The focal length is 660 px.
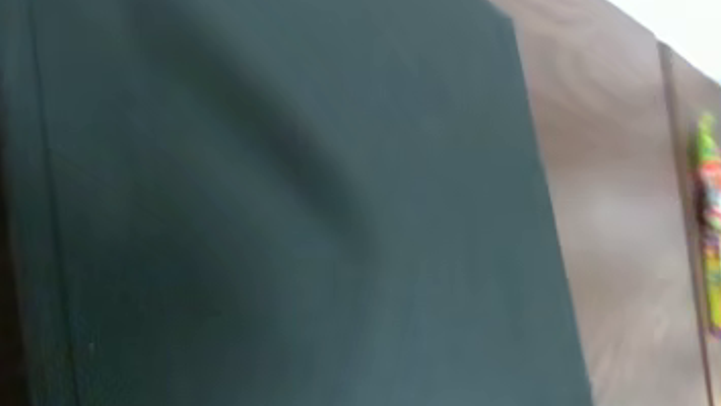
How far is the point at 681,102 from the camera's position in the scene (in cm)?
91.9

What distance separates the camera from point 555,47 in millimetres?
496

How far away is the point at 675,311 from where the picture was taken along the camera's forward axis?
2.431 feet

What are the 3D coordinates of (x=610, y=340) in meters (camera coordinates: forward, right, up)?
(0.521, 0.207, -0.113)

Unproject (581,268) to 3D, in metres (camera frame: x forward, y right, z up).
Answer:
(0.486, 0.169, -0.050)

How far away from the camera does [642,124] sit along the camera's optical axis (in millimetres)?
709

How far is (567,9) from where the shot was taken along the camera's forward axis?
1.747 ft

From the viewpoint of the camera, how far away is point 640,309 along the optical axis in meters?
0.61

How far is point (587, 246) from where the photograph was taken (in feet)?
1.64

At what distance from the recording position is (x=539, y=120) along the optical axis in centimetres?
44.8

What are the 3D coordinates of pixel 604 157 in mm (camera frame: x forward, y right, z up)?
(566, 215, 40)

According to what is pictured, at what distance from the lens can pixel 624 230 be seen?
1.954 feet
